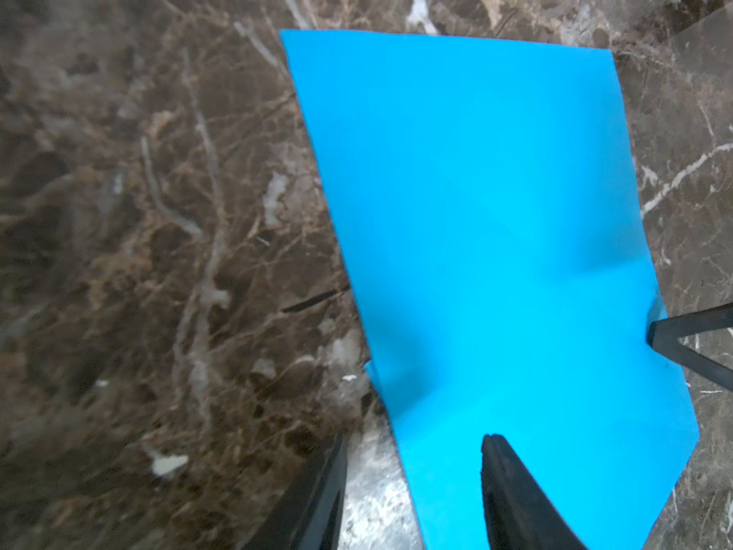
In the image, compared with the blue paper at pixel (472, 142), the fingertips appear lower.
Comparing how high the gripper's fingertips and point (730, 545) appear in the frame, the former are higher.
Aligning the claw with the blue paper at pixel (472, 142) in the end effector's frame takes 3 centimetres to the right and 8 centimetres up.
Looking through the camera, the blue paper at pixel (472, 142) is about 13 centimetres away.
